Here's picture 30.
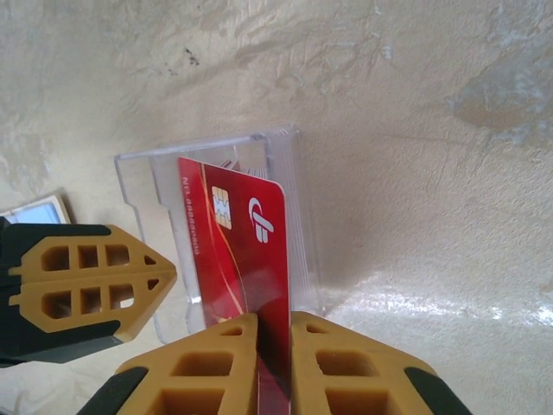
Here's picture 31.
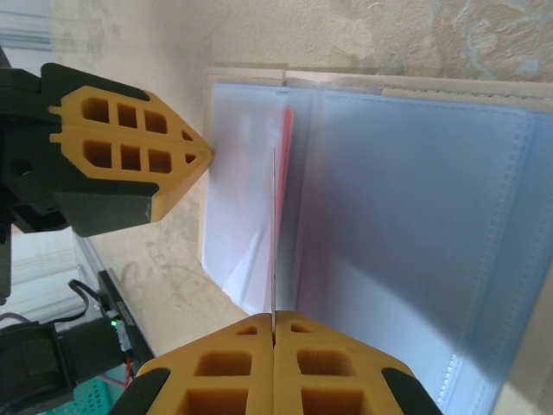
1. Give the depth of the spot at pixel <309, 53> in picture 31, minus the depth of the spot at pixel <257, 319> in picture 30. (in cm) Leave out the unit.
2.8
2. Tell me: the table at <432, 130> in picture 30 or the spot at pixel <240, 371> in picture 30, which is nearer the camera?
spot at pixel <240, 371> in picture 30
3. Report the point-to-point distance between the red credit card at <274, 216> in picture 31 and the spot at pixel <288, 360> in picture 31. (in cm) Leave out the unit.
7.8
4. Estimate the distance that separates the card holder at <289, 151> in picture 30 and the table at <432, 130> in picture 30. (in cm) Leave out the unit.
6.5
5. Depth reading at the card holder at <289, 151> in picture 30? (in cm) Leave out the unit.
16.8
